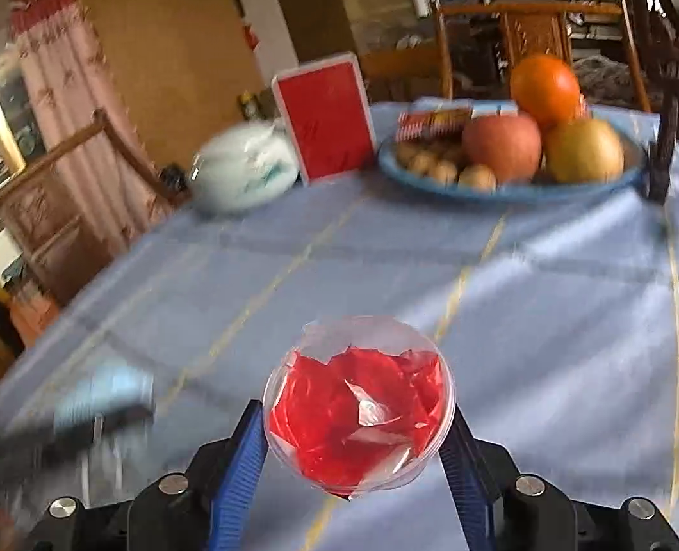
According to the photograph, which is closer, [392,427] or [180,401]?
[392,427]

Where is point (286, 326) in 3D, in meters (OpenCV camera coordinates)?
(-0.038, 0.036, 0.279)

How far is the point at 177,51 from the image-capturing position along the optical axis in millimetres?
1793

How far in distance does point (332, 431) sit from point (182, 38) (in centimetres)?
235.7

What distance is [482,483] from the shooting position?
0.07 metres

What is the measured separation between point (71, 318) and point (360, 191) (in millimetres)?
368

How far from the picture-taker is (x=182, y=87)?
1.88m

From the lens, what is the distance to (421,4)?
3076 millimetres

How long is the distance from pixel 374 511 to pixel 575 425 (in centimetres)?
10.7

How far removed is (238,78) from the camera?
7.270 ft

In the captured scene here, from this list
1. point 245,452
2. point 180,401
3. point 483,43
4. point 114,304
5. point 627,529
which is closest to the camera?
point 627,529

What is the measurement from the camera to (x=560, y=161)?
309 mm

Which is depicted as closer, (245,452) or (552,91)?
(245,452)

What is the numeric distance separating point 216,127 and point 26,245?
5.437 ft

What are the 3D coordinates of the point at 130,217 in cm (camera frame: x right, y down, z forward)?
(-103.0, -30.2, 173.8)

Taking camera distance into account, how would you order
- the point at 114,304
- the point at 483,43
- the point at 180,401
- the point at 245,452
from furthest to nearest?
the point at 483,43 > the point at 114,304 > the point at 180,401 > the point at 245,452

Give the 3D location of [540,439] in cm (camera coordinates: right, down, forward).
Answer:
(9.7, 7.7, 16.0)

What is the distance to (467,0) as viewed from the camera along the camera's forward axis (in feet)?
13.08

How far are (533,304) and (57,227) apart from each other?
94.2 cm

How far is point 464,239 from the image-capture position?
0.30m

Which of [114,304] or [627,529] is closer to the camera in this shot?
[627,529]

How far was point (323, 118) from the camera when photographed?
0.43 m
